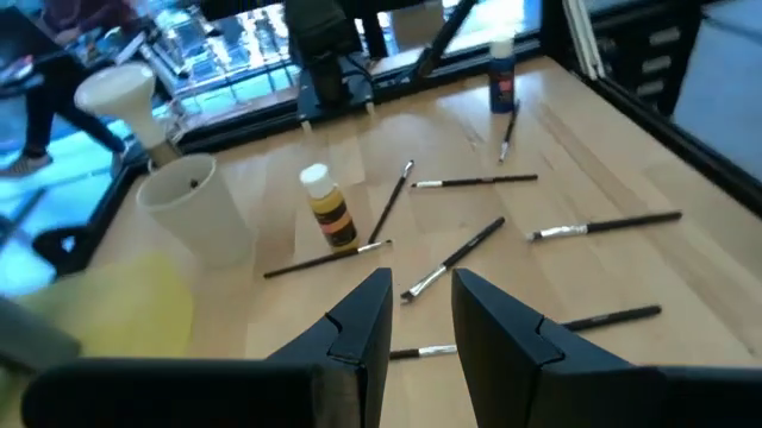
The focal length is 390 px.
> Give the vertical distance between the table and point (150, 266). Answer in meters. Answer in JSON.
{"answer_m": 0.056}
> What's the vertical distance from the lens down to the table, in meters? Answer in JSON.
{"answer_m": 0.301}
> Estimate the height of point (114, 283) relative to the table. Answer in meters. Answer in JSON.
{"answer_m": 0.047}
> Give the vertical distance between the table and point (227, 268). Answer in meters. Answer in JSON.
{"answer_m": 0.000}
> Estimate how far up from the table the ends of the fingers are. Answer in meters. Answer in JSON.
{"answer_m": 0.210}
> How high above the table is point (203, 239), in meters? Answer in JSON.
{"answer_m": 0.052}
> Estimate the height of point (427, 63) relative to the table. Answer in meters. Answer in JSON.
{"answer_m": 0.039}
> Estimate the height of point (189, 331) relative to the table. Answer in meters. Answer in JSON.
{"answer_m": 0.000}
